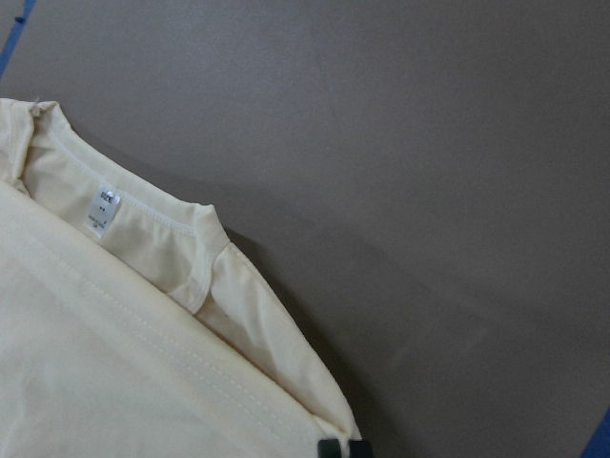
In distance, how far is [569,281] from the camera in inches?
7.01

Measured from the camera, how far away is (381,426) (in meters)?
0.20

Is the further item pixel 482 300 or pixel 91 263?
pixel 91 263

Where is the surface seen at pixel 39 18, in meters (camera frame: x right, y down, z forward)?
(-0.178, -0.139, 0.292)

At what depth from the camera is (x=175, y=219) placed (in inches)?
9.11

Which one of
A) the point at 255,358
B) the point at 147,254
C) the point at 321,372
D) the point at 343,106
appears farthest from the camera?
the point at 147,254

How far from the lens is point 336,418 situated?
16.8 cm

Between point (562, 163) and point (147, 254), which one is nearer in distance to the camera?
point (562, 163)

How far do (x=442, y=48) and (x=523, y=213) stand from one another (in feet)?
0.28

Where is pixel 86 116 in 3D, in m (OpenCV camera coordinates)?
(-0.135, -0.068, 0.271)

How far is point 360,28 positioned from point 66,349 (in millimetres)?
233

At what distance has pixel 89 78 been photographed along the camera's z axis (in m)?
0.27

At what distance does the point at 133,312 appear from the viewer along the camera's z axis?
0.21 meters

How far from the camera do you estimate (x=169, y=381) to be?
208 mm

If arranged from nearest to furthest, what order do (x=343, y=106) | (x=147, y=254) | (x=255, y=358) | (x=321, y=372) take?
(x=321, y=372) → (x=255, y=358) → (x=343, y=106) → (x=147, y=254)

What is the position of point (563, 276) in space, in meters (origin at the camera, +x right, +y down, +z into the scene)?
(0.105, 0.020, 0.179)

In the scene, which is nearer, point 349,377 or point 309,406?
point 309,406

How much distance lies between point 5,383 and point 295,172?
216mm

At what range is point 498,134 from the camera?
193 mm

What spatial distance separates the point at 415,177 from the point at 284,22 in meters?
0.11

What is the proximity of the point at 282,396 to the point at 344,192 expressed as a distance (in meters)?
0.10

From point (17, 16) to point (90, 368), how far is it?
24.2 cm

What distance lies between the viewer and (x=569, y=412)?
0.17 metres
